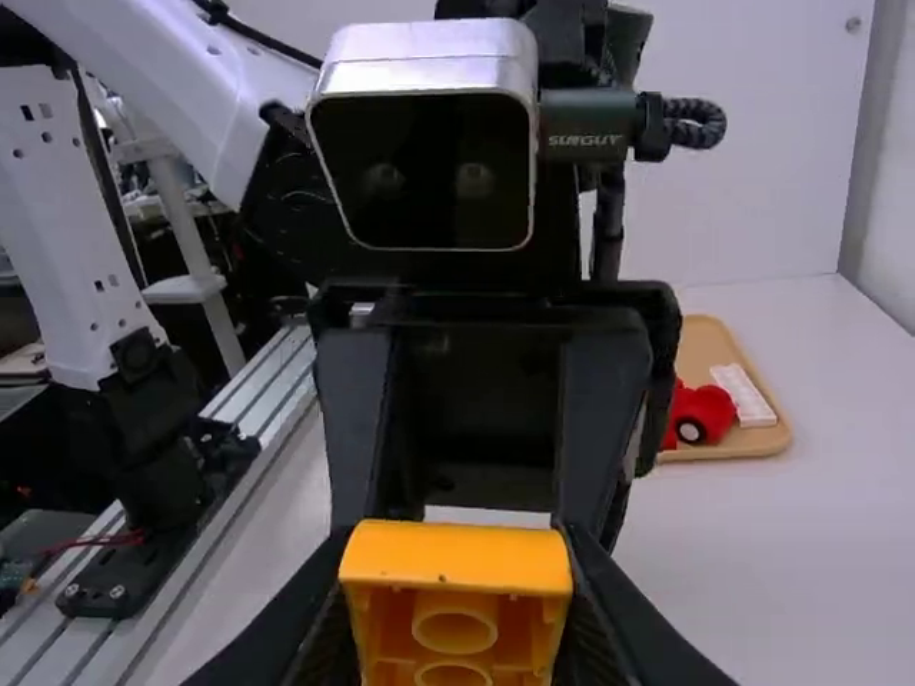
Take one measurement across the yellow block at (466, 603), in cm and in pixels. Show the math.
Physical size ≈ 2.9 cm
Opposite edges: (349, 603), (568, 603)
Size in pixels = 568 - 349 = 219 px
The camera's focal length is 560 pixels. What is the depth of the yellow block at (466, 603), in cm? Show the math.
Depth = focal length × physical size / size in pixels = 560 × 2.9 / 219 = 7.4 cm
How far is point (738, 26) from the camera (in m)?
0.65
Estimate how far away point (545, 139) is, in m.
0.11
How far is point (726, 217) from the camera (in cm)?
76.0
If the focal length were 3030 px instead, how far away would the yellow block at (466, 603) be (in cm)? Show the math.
Depth = focal length × physical size / size in pixels = 3030 × 2.9 / 219 = 40.1 cm
